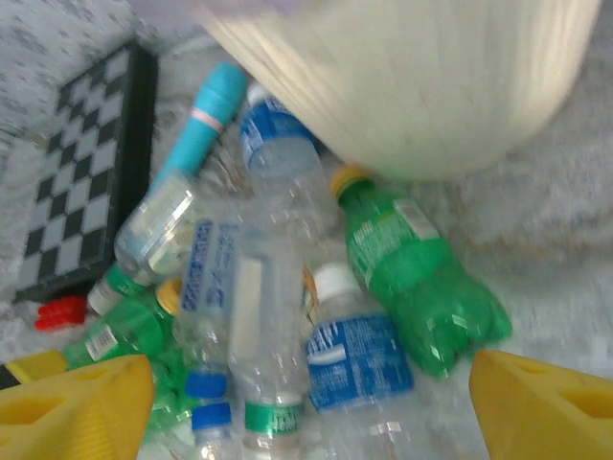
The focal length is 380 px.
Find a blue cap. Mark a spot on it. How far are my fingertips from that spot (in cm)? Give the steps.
Where the fingertips would meet: at (312, 372), depth: about 9.3 cm
Blue cap: at (209, 416), depth: about 27.7 cm
Forward = object depth - fingertip depth = 27.7 - 9.3 = 18.4 cm
Right of the fingertips: about -7.4 cm
Down from the fingertips: about 10.3 cm
Distance = sqrt(forward^2 + right^2 + down^2) = sqrt(18.4^2 + (-7.4)^2 + 10.3^2) = 22.3 cm
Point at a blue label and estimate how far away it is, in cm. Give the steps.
Pixel: (356, 358)
Opposite edges: (309, 368), (403, 351)
Apparent size = sqrt((403 - 309)^2 + (368 - 351)^2) = 96 px
Real size: about 5.8 cm
Distance from the camera = focal length * real size / apparent size = 380 * 5.8 / 96 = 23.0 cm
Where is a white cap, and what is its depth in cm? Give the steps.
Pixel: (335, 278)
Opposite edges: (315, 285), (354, 275)
Apparent size = sqrt((354 - 315)^2 + (285 - 275)^2) = 40 px
Real size: about 2.8 cm
Distance from the camera = focal length * real size / apparent size = 380 * 2.8 / 40 = 26.6 cm
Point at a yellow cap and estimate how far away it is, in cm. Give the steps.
Pixel: (169, 291)
Opposite edges: (166, 310), (170, 280)
Apparent size = sqrt((170 - 166)^2 + (310 - 280)^2) = 30 px
Real size: about 2.7 cm
Distance from the camera = focal length * real size / apparent size = 380 * 2.7 / 30 = 34.2 cm
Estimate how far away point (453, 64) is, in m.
0.174
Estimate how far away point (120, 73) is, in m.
0.514
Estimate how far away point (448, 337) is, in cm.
20.2
